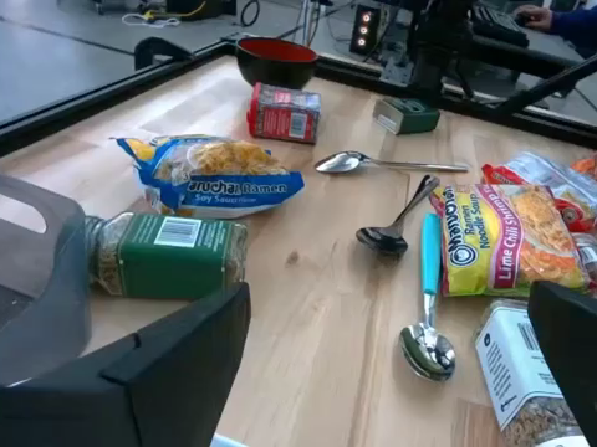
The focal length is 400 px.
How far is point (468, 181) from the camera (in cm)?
49.5
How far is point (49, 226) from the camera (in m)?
0.21
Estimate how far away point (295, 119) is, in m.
0.47
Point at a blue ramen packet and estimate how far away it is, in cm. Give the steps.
Pixel: (210, 178)
Opposite edges: (138, 176), (301, 176)
Apparent span = 301 - 138 = 163 px
Physical span ≈ 13.1 cm
Depth = focal length × physical span / apparent span = 400 × 13.1 / 163 = 32.1 cm
